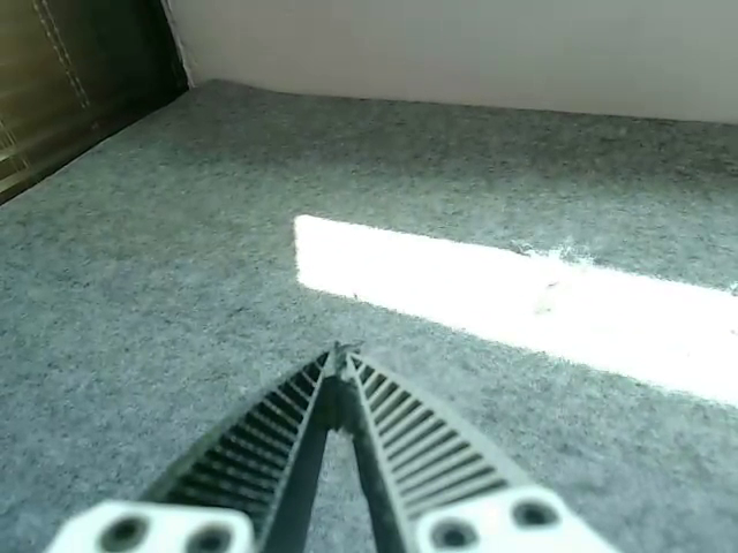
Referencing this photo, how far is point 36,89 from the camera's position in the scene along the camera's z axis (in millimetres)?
488

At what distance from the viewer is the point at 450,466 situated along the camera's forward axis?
0.274 ft

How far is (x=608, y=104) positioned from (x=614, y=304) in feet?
0.71

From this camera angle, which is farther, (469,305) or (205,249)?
(205,249)

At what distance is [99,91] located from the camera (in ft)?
1.80

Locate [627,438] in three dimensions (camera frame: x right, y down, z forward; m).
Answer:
(0.103, 0.064, 0.209)

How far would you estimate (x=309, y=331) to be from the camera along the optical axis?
273mm

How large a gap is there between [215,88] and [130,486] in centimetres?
44.3

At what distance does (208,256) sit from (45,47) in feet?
1.11

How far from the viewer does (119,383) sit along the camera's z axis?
0.862 feet

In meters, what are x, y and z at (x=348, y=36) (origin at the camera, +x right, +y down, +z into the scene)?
(-0.018, -0.213, 0.461)

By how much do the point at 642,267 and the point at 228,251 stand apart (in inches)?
9.57

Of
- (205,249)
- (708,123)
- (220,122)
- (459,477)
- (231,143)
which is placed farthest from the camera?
(220,122)

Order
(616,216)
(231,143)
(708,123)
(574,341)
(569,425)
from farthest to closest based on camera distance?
(231,143)
(708,123)
(616,216)
(574,341)
(569,425)

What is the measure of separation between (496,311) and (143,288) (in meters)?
0.21

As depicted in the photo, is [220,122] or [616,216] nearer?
[616,216]

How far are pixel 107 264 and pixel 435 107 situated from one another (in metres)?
0.29

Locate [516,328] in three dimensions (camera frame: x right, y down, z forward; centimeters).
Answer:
(7.3, 2.6, 25.8)

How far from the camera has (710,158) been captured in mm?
348

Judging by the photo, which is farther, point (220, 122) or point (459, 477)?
point (220, 122)

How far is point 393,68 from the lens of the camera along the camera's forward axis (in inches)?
18.21

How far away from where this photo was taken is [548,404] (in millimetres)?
224

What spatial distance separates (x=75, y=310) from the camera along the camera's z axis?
309 millimetres
